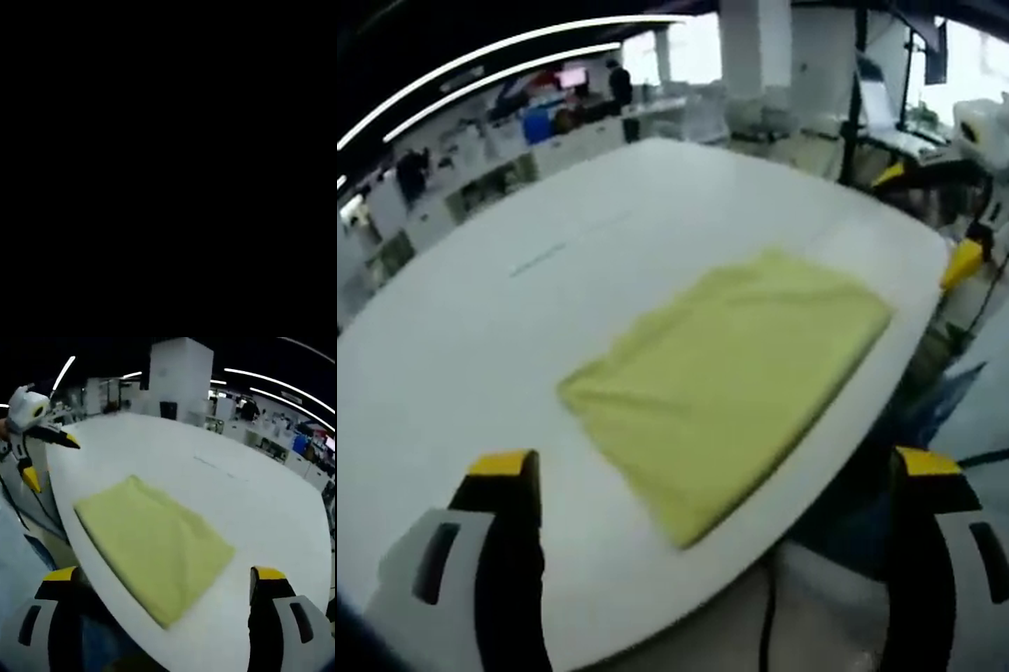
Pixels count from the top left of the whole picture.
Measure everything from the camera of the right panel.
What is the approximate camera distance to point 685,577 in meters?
0.184

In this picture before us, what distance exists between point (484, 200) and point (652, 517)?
15.402 ft

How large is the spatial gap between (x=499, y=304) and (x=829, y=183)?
30.45 inches

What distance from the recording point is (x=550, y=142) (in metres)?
1.801

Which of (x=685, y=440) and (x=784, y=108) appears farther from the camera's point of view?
(x=784, y=108)

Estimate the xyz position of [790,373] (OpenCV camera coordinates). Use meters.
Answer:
(0.121, 0.040, 0.292)

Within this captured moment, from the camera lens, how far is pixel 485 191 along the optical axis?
3.382 meters

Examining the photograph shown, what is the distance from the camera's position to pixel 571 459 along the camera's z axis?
10.57 inches

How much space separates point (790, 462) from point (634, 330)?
229mm

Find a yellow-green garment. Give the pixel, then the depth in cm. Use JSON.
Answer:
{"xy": [726, 378], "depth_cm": 30.1}

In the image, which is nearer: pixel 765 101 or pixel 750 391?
pixel 750 391

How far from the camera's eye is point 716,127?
2.018 metres

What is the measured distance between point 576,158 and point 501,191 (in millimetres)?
2330

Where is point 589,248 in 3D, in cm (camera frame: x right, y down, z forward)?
(-15.5, -15.7, 51.4)

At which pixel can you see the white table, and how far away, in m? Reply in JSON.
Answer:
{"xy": [463, 365], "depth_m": 0.376}

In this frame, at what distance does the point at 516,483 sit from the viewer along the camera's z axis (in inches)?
2.94

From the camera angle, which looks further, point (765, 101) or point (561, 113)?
point (765, 101)

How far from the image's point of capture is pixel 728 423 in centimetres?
26.9

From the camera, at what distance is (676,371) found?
31.6 centimetres
